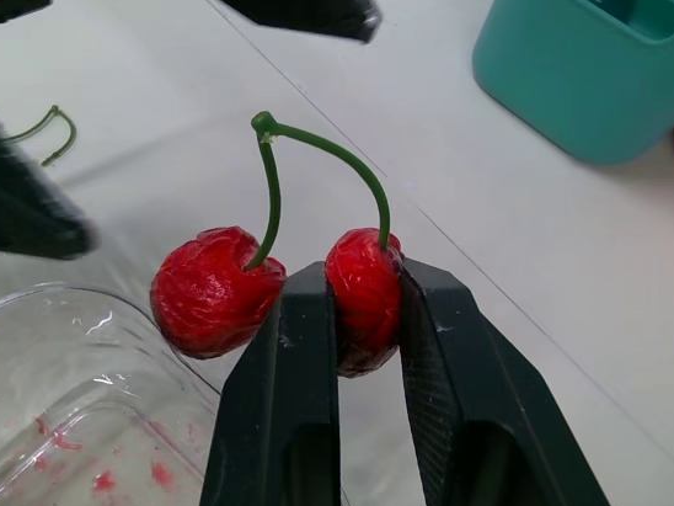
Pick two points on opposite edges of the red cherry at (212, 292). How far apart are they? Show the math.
Physical size ≈ 2.5 cm
Endpoints: (168, 340), (258, 245)
Size in pixels = sqrt((258 - 168)^2 + (340 - 245)^2) = 131 px
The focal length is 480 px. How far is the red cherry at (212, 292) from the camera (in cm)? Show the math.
Distance from the camera = focal length * physical size / size in pixels = 480 * 2.5 / 131 = 9.2 cm
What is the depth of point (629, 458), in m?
0.24
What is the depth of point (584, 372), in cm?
25.7
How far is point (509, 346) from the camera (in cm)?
6.7
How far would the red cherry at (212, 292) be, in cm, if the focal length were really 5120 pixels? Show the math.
Distance from the camera = focal length * physical size / size in pixels = 5120 * 2.5 / 131 = 97.7 cm
